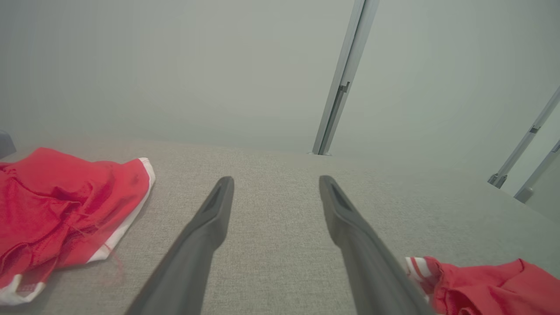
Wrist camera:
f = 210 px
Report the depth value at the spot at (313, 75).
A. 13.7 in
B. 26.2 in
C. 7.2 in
B. 26.2 in
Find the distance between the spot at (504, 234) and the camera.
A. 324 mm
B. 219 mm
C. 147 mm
A. 324 mm
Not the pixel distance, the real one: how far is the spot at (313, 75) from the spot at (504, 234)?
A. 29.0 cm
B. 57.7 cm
B. 57.7 cm
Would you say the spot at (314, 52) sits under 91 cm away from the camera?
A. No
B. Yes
B. Yes
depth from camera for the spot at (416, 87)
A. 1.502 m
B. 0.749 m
B. 0.749 m
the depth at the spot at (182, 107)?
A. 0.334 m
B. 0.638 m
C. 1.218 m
B. 0.638 m
